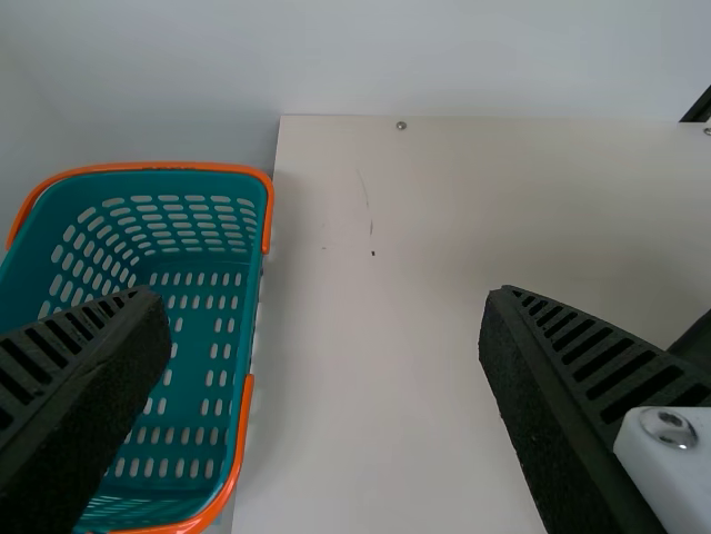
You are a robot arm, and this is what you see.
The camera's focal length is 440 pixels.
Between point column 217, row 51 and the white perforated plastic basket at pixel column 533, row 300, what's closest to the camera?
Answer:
Not in the image.
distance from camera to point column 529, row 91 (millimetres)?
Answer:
Approximately 577 millimeters.
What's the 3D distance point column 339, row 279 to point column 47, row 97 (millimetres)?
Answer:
Approximately 481 millimeters.
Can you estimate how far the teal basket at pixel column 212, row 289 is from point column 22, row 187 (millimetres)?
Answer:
Approximately 279 millimeters.
